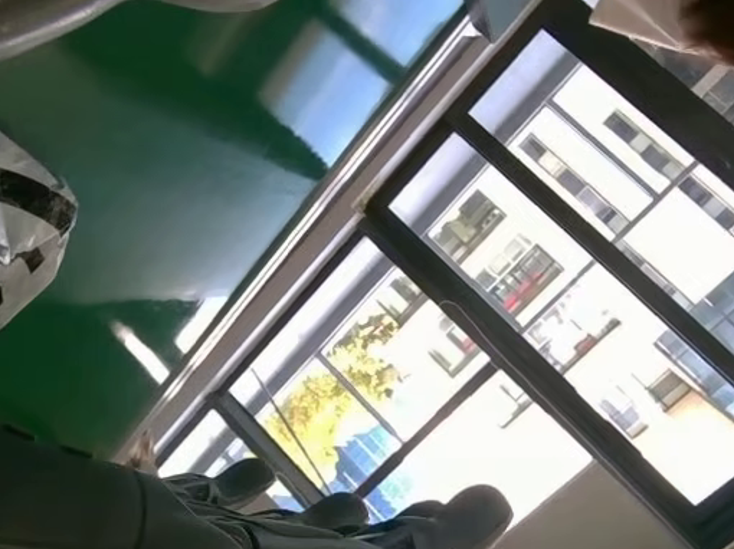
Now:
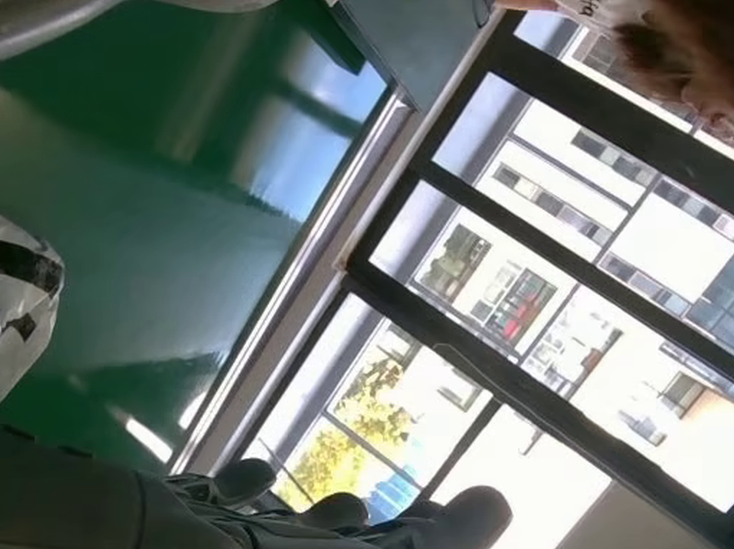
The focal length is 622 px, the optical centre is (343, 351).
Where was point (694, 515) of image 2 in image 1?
[666, 503]
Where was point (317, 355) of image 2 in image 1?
[320, 297]
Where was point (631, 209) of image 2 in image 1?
[656, 196]
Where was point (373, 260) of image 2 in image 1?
[392, 208]
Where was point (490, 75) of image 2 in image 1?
[542, 32]
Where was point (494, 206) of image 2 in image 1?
[521, 171]
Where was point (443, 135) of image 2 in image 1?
[484, 89]
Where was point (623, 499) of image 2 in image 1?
[601, 479]
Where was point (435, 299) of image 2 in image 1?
[446, 257]
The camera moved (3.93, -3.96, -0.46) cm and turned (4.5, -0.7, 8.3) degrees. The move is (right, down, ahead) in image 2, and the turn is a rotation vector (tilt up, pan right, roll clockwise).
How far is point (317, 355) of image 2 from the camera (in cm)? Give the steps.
Match in image 1: (320, 297)
Lens distortion: small
Corrected for the turn = (320, 297) rotated by (-4.5, 0.7, -8.3) degrees = (324, 349)
Parallax in x = 324 - 317 = 7 px, too small to triangulate
Depth by eye ≈ 363.9 cm
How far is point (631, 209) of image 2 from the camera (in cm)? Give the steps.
Match in image 1: (656, 196)
Lens distortion: small
Corrected for the turn = (656, 196) rotated by (-4.5, 0.7, -8.3) degrees = (638, 203)
Parallax in x = 638 - 631 = 7 px, too small to triangulate
Depth by eye ≈ 304.0 cm
